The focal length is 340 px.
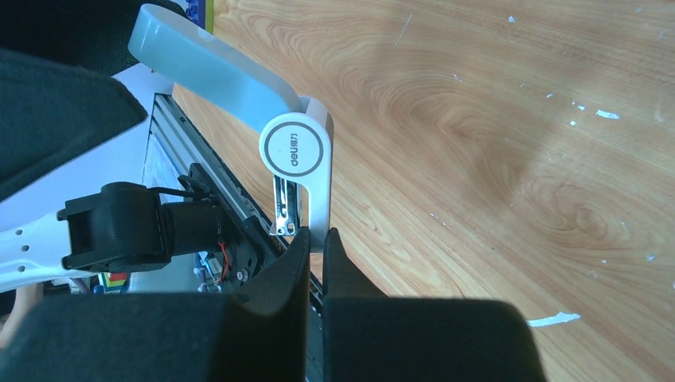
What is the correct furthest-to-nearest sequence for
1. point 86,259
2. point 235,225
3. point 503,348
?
point 235,225 > point 86,259 > point 503,348

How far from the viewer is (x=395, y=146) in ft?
0.794

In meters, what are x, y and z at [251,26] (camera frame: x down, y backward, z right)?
(-0.177, -0.371, -0.090)

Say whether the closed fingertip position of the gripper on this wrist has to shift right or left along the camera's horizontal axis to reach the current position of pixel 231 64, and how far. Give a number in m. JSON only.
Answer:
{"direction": "left", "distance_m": 0.028}

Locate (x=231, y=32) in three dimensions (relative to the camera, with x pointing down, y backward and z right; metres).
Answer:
(-0.185, -0.402, -0.122)

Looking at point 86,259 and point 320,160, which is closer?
point 320,160

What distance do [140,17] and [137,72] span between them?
54.3 centimetres

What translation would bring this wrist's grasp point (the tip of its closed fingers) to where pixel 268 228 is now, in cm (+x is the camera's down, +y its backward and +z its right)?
(2.2, -21.5, -6.4)

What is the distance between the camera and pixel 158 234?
13.60 inches

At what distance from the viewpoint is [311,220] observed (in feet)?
0.445

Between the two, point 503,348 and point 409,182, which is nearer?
point 503,348

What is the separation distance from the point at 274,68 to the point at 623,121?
0.285 metres

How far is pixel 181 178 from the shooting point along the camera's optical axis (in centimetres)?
48.1

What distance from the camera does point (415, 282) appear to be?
0.769 feet

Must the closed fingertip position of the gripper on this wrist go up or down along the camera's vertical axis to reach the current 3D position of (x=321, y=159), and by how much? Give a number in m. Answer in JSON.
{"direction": "up", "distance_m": 0.030}

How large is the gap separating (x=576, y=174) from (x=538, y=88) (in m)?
0.048

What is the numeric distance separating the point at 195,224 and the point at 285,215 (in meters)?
0.281

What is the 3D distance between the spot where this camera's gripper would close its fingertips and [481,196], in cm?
10.6

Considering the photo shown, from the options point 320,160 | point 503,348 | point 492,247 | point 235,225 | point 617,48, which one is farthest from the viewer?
point 235,225

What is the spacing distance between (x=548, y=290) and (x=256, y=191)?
0.937ft

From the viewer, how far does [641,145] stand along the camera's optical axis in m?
0.148

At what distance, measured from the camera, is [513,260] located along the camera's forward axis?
18.8cm

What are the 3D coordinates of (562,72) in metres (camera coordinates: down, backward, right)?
(-0.058, -0.168, 0.113)

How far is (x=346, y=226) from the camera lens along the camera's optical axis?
0.279 m

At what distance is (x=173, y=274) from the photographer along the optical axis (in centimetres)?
52.5

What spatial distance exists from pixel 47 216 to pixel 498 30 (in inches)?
15.76
